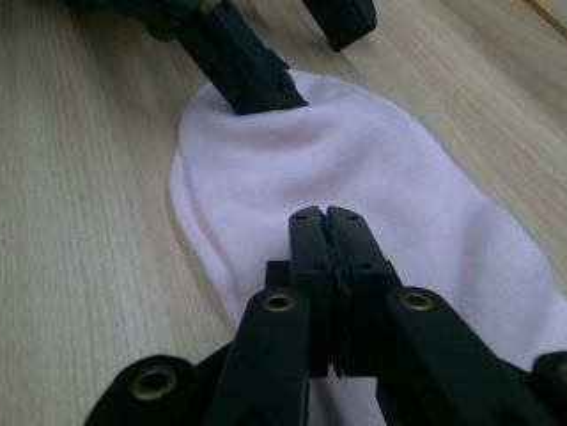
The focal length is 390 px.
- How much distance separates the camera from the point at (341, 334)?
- 7.2 centimeters
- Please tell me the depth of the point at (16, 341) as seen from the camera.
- 10.4 centimeters
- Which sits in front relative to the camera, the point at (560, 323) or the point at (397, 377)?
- the point at (397, 377)
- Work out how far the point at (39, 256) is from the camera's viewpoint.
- 11.7 centimeters
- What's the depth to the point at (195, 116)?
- 13.5 centimeters
